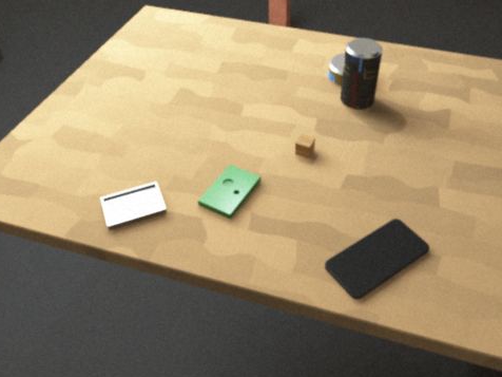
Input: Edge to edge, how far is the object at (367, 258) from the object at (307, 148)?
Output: approximately 184 millimetres
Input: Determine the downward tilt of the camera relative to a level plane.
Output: approximately 46 deg
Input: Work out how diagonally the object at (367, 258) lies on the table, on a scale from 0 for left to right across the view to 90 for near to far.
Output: approximately 33 deg
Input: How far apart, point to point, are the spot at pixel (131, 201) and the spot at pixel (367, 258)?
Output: approximately 373 millimetres
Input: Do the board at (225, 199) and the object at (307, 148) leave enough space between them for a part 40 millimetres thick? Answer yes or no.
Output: yes
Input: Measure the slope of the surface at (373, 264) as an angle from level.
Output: approximately 0 deg
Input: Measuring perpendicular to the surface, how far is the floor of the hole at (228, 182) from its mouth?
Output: approximately 4 millimetres
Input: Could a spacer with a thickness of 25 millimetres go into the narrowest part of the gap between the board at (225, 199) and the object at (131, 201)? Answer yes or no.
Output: yes
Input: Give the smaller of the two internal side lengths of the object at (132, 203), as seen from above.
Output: approximately 57 millimetres
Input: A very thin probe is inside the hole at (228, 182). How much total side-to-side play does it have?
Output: approximately 18 millimetres
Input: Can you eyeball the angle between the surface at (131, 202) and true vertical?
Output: approximately 90 deg
